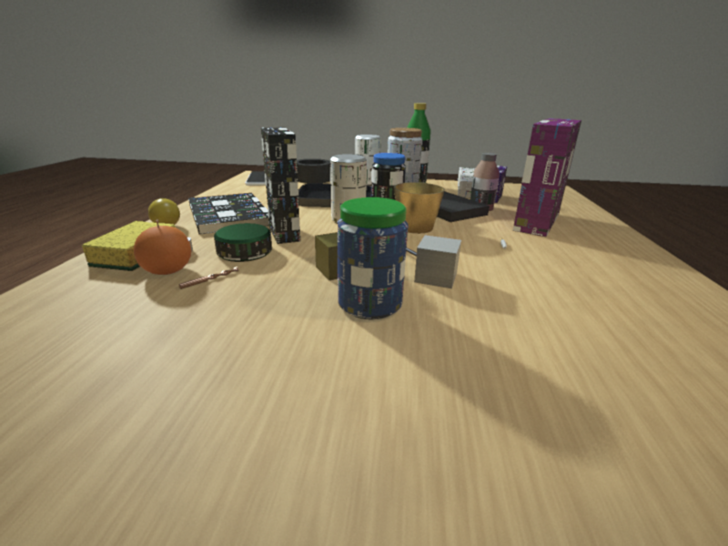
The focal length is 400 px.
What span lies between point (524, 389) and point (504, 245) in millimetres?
350

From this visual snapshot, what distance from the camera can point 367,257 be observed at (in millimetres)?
413

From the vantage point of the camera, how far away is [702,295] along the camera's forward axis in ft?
1.721

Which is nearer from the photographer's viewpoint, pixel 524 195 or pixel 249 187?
pixel 524 195

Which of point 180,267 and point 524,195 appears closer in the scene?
point 180,267

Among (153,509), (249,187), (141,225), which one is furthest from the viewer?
(249,187)

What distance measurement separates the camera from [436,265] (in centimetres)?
51.9

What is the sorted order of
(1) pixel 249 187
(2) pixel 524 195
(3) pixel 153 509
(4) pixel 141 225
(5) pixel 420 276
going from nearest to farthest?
(3) pixel 153 509 < (5) pixel 420 276 < (4) pixel 141 225 < (2) pixel 524 195 < (1) pixel 249 187

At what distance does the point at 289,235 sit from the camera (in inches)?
25.86

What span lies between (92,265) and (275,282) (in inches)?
10.49

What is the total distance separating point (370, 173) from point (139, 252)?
2.139ft

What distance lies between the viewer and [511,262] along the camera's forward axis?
60.9 centimetres

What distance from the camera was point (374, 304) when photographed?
437 mm

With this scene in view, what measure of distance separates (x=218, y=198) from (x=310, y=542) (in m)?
0.736

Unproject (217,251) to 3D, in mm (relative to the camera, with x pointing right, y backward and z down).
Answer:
(-221, -595, -32)

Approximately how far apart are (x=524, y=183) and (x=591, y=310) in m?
0.301

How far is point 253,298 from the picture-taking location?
49.2cm

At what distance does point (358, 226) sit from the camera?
0.405 m

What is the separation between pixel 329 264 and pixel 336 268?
0.013m

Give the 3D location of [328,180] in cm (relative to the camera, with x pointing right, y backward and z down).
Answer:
(-9.8, -107.6, -25.1)

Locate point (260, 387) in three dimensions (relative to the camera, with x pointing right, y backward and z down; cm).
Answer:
(-9.1, -34.8, 10.0)

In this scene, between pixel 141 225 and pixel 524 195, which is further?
pixel 524 195

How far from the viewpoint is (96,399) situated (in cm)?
33.1
